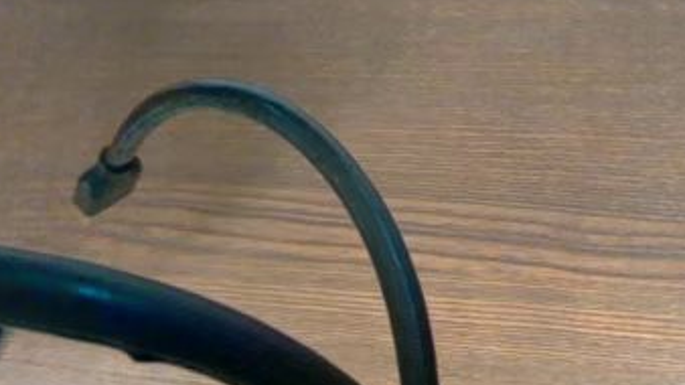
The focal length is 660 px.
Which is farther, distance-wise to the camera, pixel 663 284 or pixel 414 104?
pixel 414 104

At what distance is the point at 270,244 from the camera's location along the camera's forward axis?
0.36 metres

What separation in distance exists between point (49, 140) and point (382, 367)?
0.806ft

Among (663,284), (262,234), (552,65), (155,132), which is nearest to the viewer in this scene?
(663,284)

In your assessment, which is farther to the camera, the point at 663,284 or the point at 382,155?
the point at 382,155

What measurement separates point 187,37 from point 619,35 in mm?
248

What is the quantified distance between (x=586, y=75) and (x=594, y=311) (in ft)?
0.39

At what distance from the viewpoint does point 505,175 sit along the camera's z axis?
32.7 cm

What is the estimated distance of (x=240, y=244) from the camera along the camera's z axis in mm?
363

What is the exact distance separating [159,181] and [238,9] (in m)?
0.11

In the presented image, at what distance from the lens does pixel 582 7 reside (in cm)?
33.7

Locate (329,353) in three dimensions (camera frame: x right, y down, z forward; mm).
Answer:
(-6, 81, 332)

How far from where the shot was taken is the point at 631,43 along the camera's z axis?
0.32 meters

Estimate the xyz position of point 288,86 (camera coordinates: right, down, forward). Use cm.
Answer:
(-2.9, -6.0, 37.9)

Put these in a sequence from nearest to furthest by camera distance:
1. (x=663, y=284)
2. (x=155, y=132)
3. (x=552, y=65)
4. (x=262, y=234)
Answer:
1. (x=663, y=284)
2. (x=552, y=65)
3. (x=262, y=234)
4. (x=155, y=132)

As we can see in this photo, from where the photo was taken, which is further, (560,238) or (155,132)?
(155,132)

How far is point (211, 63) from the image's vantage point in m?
0.40

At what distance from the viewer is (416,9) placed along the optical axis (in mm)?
367

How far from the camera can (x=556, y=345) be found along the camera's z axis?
299mm

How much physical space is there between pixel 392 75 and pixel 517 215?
0.342 ft

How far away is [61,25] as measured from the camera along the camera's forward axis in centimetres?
44.1

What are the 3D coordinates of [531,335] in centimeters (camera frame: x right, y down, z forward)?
(9.0, 6.8, 30.3)

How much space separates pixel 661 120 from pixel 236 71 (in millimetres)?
235
